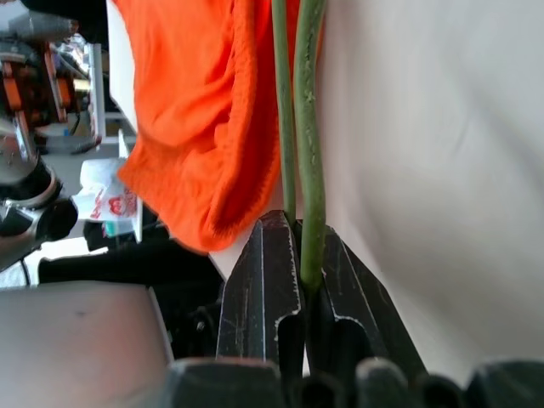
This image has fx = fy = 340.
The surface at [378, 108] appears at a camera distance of 10.6 centimeters.
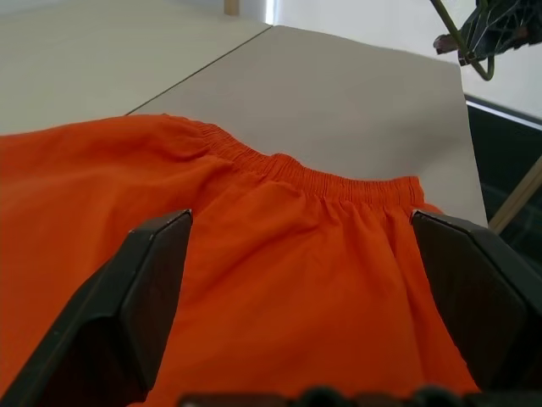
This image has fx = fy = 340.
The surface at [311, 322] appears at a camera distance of 19.0 centimeters.
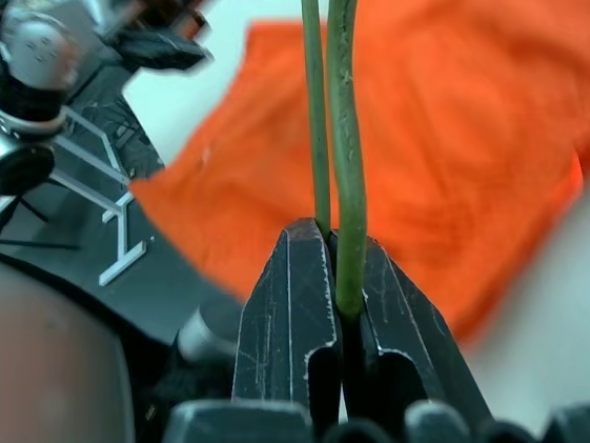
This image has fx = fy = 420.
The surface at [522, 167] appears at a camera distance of 20.7 centimeters.
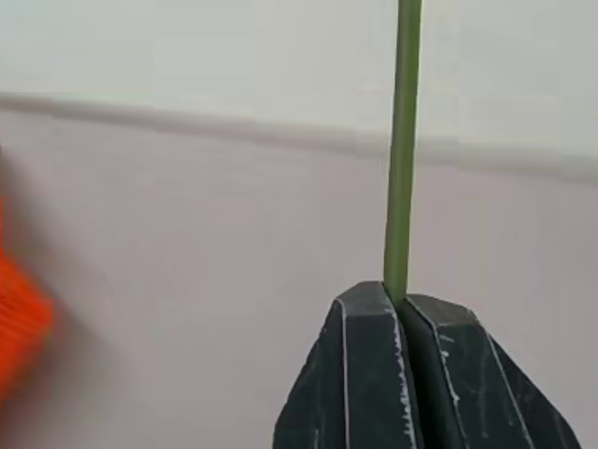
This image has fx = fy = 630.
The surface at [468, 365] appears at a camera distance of 6.7 centimeters.
